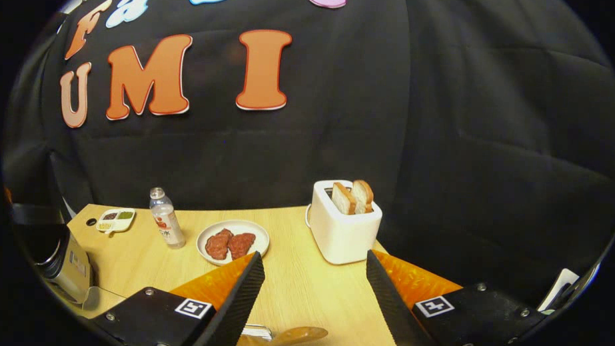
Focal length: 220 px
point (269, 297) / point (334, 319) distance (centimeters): 14
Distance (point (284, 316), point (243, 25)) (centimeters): 87
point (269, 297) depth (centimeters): 37
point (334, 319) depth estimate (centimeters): 31
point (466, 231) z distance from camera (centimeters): 53
